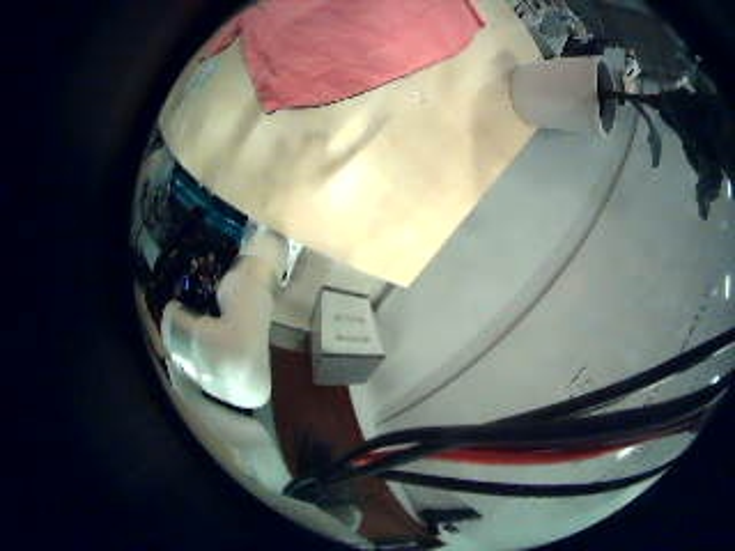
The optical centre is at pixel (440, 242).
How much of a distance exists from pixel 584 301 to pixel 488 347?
0.446 metres

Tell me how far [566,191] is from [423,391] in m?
1.278

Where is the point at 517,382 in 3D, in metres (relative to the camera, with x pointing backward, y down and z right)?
(-0.530, 0.559, 0.307)

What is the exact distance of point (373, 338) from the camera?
0.998m

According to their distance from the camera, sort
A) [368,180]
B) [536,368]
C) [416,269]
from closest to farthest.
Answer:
[368,180] < [416,269] < [536,368]

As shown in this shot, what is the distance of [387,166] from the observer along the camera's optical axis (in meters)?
0.291

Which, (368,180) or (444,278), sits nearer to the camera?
(368,180)

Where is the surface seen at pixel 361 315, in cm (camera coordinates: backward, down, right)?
(-110.3, 52.0, -56.4)

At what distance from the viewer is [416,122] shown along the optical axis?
27.4 cm

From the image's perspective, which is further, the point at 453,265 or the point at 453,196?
the point at 453,265

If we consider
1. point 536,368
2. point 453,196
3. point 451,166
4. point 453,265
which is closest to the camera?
point 451,166

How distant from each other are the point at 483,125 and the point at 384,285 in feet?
4.207

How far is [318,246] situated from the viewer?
0.976 feet

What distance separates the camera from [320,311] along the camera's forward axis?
940 millimetres

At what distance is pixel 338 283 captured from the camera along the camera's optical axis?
115.1 cm

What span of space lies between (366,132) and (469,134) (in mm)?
211

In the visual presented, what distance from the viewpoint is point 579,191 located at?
663 millimetres

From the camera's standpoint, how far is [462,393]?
0.632 metres

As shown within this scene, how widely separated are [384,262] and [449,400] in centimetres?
78.8

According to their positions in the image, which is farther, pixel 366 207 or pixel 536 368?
pixel 536 368

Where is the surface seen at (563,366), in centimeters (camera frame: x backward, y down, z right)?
(-45.6, 45.5, 45.2)

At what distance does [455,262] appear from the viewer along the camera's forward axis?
97.5 cm

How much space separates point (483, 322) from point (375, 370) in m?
0.913
